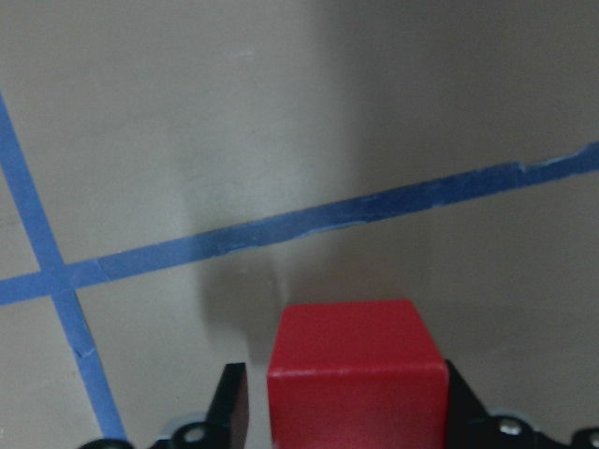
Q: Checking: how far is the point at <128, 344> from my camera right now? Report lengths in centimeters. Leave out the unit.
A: 17.0
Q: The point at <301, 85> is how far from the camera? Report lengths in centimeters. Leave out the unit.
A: 14.7
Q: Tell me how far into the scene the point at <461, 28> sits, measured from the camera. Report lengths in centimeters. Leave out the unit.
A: 14.2
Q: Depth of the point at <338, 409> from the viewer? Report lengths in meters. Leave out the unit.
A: 0.118
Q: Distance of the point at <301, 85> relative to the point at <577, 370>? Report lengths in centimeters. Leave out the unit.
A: 14.8
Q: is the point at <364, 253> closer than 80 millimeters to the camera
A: No
